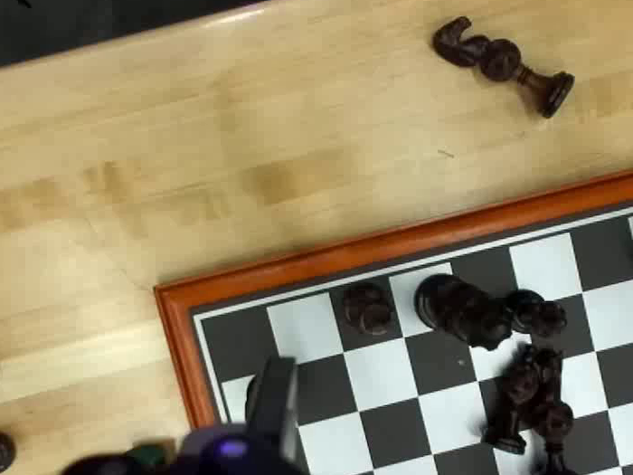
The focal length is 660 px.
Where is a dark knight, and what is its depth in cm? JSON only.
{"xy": [501, 61], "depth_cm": 41.4}
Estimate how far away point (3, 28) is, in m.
1.279
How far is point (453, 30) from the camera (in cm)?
41.4
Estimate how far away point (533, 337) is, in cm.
42.9
